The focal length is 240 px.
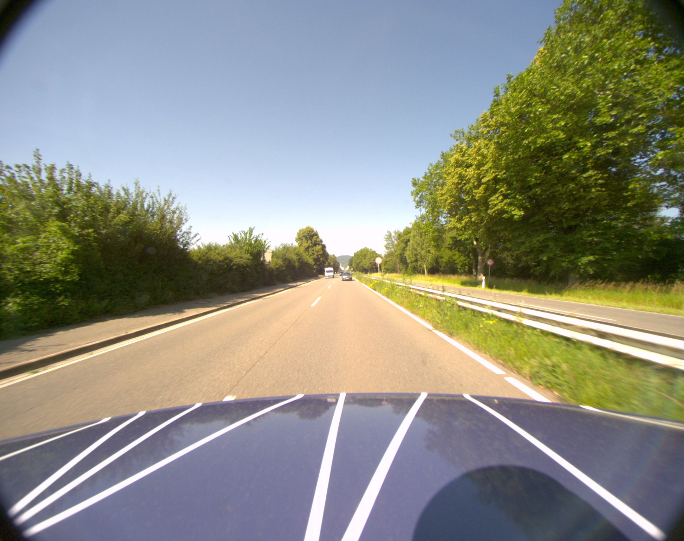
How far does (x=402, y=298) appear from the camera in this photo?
1159 cm

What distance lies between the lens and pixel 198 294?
535 inches

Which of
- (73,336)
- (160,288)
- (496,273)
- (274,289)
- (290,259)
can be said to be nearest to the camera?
(73,336)

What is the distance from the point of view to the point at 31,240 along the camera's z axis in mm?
7022

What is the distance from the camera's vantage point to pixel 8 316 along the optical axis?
18.4ft

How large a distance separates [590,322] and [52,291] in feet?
54.5

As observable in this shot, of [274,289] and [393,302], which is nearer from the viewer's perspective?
[393,302]

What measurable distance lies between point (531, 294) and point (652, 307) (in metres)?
6.80

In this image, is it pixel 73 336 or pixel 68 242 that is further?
pixel 68 242

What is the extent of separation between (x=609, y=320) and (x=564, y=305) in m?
4.97

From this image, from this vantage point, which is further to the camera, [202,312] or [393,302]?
[393,302]

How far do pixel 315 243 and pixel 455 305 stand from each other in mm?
72253

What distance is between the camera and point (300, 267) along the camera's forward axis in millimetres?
45903

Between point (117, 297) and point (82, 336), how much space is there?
312 centimetres

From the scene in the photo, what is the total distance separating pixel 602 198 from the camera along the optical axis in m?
13.4

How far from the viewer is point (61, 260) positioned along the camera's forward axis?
6.87 metres

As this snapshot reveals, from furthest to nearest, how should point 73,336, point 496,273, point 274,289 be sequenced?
1. point 496,273
2. point 274,289
3. point 73,336

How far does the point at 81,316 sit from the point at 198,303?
5.28m

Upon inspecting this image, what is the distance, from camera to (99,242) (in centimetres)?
823

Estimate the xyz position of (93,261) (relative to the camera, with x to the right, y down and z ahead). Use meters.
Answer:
(-8.31, -0.38, 7.99)

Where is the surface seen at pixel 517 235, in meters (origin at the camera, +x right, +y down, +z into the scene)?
(12.49, -2.67, 17.23)

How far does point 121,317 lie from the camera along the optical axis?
8.38m

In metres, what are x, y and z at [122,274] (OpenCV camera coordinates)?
(-8.58, 0.04, 9.34)
